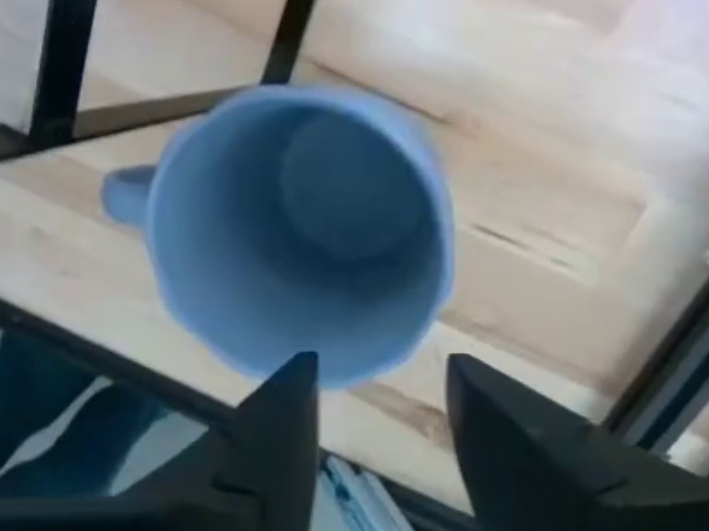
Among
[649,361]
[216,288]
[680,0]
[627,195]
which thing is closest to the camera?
[216,288]

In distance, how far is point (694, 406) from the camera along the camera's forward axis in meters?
0.24

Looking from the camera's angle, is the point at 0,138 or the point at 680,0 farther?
the point at 680,0

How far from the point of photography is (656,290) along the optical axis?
0.774ft

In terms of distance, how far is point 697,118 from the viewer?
21.0cm

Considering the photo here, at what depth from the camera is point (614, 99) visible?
21.3cm

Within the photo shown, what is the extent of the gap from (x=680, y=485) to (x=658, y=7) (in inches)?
7.64

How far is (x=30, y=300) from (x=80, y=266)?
0.04 metres

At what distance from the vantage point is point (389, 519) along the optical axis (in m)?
0.28

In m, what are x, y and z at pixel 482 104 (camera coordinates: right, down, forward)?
(0.050, -0.063, 0.223)

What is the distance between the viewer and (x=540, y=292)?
0.807 feet

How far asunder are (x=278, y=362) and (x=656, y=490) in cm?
12.0

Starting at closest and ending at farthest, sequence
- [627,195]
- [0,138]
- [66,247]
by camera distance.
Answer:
[0,138] < [627,195] < [66,247]

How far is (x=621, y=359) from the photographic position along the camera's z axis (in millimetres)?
250

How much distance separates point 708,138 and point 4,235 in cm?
32.7

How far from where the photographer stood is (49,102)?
103 mm

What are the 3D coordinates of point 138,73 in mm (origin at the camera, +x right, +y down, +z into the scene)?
(-94, -84, 244)

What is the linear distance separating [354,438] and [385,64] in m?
0.18

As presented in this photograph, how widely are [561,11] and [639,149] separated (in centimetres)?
6.0

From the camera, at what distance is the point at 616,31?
0.20 m

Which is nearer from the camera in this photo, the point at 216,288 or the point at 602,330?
the point at 216,288

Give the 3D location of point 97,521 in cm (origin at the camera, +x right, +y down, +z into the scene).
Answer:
(-1.5, 1.5, 3.3)

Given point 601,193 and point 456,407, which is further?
point 601,193
